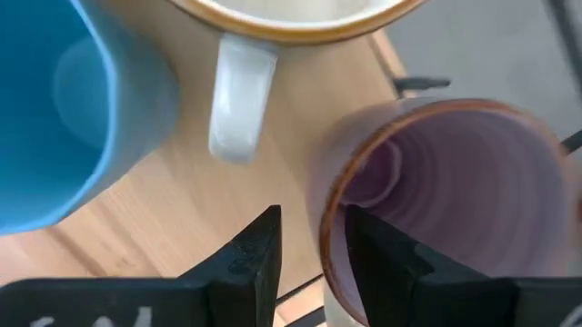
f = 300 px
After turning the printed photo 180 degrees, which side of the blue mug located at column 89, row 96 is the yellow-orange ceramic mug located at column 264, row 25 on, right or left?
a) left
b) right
a) left
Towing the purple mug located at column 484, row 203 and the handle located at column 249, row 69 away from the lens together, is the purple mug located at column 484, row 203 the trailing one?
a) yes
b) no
b) no
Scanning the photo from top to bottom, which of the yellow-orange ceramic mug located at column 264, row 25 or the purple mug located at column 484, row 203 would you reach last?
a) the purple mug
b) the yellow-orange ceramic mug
a) the purple mug
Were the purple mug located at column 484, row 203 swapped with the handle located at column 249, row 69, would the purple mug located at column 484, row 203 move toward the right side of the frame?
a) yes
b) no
b) no
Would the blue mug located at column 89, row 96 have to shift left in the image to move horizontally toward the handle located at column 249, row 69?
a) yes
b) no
b) no
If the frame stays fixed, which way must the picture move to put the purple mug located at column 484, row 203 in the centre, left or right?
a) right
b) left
b) left
